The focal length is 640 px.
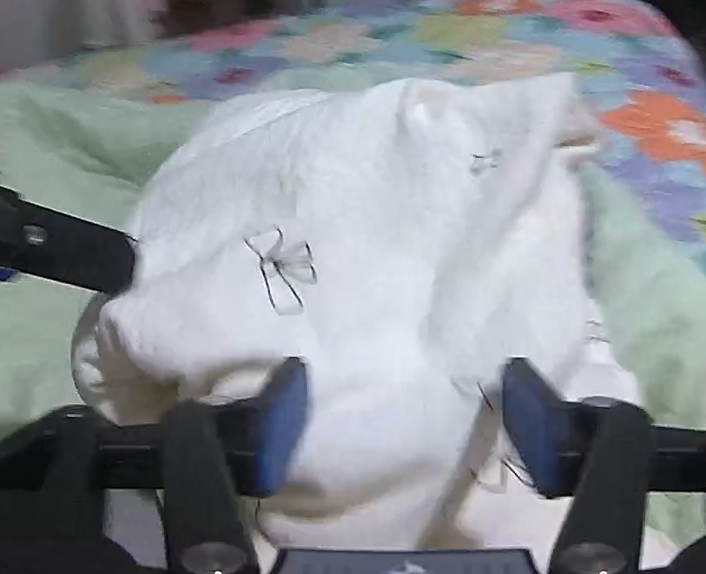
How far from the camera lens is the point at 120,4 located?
1.16 m

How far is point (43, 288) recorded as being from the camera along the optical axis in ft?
1.60

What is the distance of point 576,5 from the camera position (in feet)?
3.00

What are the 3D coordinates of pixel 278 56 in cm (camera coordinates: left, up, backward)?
(11.2, 33.0, -89.3)

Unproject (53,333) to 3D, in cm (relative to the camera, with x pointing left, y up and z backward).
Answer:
(23.2, -4.0, -46.4)

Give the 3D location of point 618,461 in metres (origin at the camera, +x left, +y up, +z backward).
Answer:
(-0.034, -0.023, -0.077)

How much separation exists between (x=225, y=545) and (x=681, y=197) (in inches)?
21.39

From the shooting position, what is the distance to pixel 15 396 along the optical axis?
16.01 inches

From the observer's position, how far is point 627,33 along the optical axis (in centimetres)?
81.0

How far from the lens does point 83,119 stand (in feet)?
1.95

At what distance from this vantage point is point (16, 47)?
5.499 feet

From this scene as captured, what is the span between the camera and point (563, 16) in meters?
0.89

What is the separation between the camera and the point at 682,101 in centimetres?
64.1
